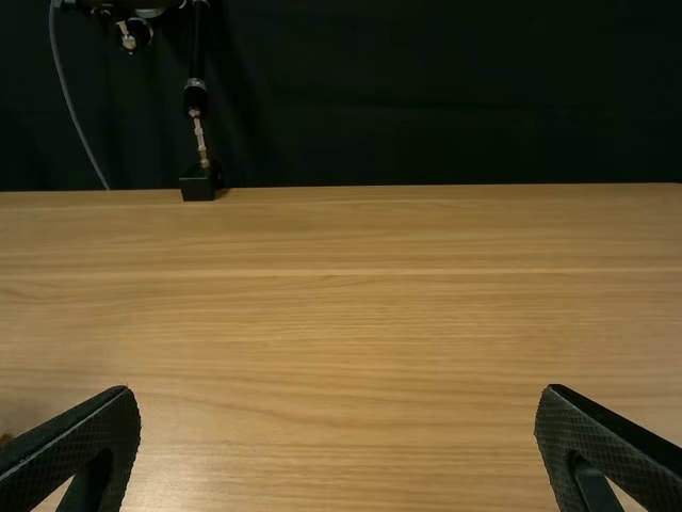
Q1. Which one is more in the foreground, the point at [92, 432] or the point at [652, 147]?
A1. The point at [92, 432].

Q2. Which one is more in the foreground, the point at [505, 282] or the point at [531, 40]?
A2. The point at [505, 282].

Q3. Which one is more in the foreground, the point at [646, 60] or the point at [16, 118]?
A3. The point at [646, 60].

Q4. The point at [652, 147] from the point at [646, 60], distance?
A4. 5.4 inches.

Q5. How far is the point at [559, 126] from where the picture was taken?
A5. 25.2 inches.

